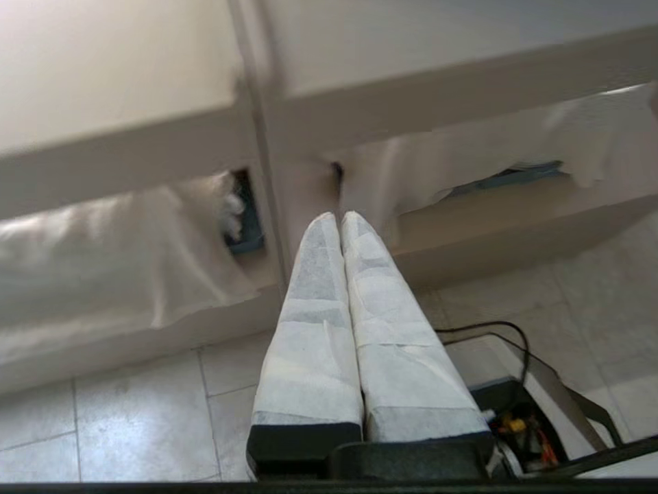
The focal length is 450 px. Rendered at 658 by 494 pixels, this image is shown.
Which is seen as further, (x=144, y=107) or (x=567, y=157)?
(x=567, y=157)

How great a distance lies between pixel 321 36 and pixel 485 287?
1.026 meters

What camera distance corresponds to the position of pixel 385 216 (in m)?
0.793

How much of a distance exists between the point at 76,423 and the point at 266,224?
34.33 inches

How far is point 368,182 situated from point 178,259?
0.343 m

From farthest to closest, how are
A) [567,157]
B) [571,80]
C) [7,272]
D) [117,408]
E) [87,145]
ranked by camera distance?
[117,408] > [567,157] > [7,272] > [571,80] > [87,145]

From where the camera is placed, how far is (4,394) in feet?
3.404

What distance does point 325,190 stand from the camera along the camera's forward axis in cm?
86.9

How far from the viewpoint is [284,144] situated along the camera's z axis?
41.0 cm

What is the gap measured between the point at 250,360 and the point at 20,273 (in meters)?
0.602

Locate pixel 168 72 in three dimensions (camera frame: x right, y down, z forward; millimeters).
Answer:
(-124, -134, 337)

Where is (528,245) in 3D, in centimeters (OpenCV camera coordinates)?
(45.4, -0.2, 104.4)

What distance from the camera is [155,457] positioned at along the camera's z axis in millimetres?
1051

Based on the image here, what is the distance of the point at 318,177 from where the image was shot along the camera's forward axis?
877mm

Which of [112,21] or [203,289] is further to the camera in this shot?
[203,289]

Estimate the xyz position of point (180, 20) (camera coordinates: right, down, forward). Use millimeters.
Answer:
(-120, -183, 356)

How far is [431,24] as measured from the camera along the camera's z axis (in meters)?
0.371

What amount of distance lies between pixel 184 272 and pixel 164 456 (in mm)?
594

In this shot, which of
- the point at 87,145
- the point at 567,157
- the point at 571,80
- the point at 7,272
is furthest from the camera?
the point at 567,157

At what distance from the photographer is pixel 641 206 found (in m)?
0.971

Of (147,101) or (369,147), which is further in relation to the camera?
(369,147)

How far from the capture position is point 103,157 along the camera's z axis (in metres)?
0.342

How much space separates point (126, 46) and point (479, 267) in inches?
37.41
